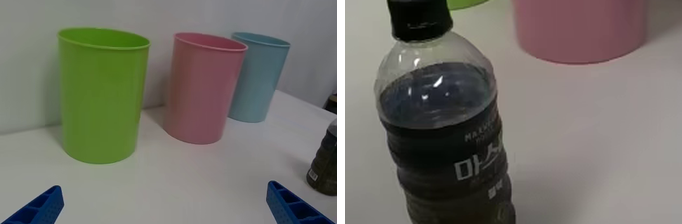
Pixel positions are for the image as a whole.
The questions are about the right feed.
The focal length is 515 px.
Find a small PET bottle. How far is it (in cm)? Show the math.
Location: (445, 145)
Endpoints: (386, 133), (501, 117)
Apparent size = sqrt((501 - 386)**2 + (133 - 117)**2) = 116 px
True size ~ 6.4 cm
Distance from the camera = focal length * true size / apparent size = 515 * 6.4 / 116 = 28.4 cm
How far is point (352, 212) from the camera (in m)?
0.39
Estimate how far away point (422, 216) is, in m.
0.31
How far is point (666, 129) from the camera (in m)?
0.42
